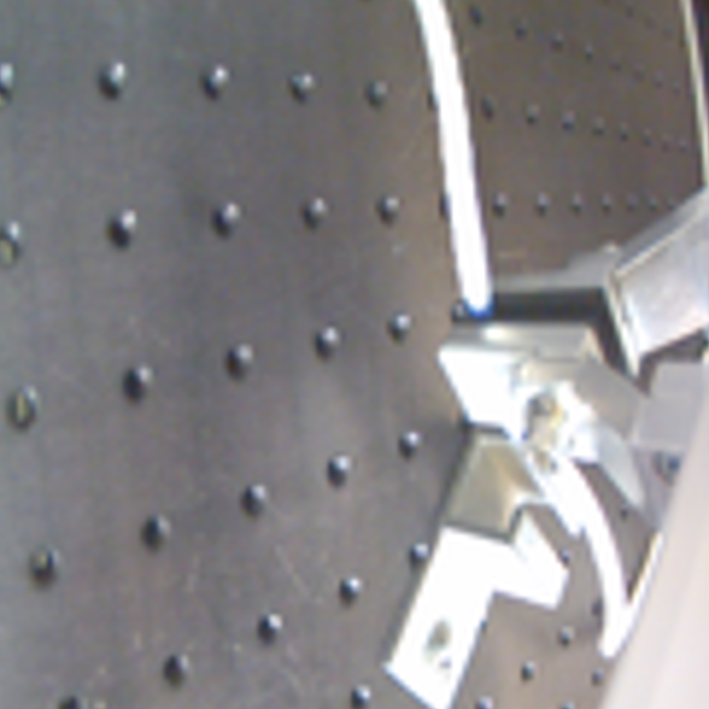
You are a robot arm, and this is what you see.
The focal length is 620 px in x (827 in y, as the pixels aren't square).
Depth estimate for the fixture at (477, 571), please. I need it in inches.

7

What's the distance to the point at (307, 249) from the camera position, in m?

0.15

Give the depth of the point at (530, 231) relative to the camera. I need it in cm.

21

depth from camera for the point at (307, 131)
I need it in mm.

151

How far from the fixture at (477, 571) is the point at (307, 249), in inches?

4

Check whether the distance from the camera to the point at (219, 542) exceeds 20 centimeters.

No

